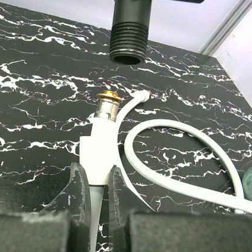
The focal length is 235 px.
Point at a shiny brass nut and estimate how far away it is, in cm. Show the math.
Location: (108, 105)
Edge pixels: (104, 118), (111, 91)
Size in pixels = √((111 − 104)² + (118 − 91)²) = 28 px
Physical size ≈ 1.6 cm
Distance from the camera = focal length × physical size ÷ size in pixels = 235 × 1.6 ÷ 28 = 13.4 cm
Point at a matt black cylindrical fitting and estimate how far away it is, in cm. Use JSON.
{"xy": [129, 30], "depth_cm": 11.8}
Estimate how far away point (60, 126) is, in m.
0.380
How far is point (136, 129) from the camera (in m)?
0.422
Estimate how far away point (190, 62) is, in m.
0.708
